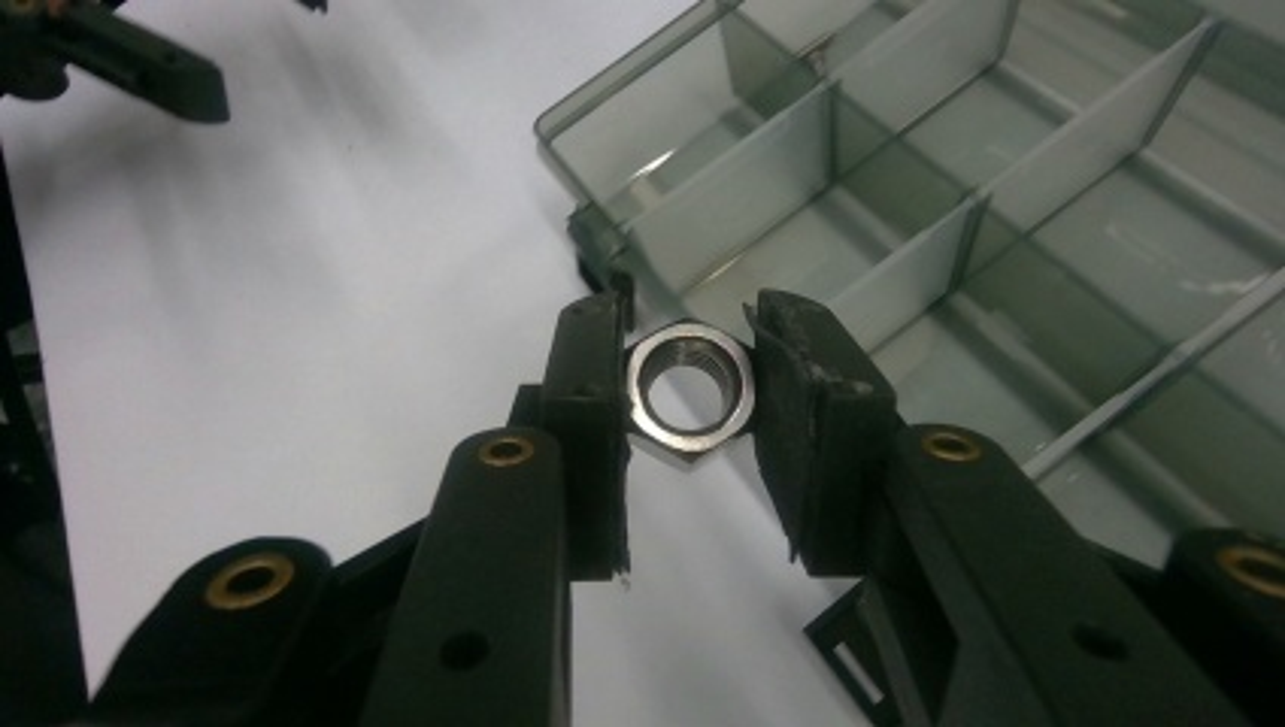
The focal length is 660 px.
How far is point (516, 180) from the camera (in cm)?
23.4
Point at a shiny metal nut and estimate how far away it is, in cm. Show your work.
Pixel: (689, 343)
Edges: (690, 322), (690, 461)
Apparent size = 461 − 322 = 139 px
Actual size ≈ 2.2 cm
Distance from the camera = focal length × actual size / apparent size = 660 × 2.2 / 139 = 10.4 cm
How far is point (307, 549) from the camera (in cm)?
6.3
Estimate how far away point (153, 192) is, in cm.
29.8
